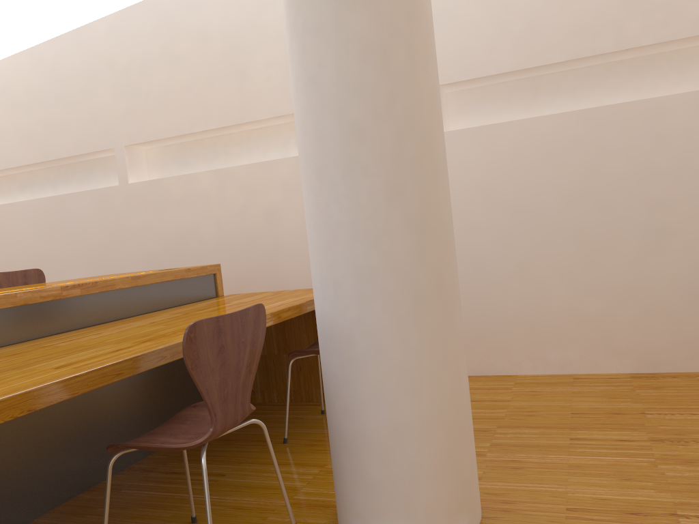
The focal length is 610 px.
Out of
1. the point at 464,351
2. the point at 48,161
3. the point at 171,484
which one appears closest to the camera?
the point at 464,351

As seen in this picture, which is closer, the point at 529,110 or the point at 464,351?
the point at 464,351

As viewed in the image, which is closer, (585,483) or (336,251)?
(336,251)

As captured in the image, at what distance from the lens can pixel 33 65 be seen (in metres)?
4.41

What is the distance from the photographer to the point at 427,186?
1612 mm

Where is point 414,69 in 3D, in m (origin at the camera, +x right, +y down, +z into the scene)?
(0.17, -0.51, 1.60)

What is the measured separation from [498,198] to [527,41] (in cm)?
83

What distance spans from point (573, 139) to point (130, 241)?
2935mm

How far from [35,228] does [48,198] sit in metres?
0.26

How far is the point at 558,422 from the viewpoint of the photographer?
250cm

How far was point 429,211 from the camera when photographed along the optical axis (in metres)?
1.61

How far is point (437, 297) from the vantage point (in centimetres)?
162

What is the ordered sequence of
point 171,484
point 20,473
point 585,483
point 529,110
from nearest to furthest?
point 585,483 → point 20,473 → point 171,484 → point 529,110

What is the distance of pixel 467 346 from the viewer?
3424 mm

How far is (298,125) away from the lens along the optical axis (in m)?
1.70

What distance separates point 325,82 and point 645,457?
1632 millimetres

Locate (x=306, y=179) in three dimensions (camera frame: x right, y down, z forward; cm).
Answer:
(-12, -23, 169)

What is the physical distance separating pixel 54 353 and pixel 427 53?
53.8 inches

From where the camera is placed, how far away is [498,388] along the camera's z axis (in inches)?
122

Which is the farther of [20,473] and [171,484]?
[171,484]

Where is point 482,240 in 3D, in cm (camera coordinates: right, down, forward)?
(73, -12, 335)

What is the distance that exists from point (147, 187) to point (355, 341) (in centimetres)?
297

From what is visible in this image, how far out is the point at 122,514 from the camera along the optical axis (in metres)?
2.05
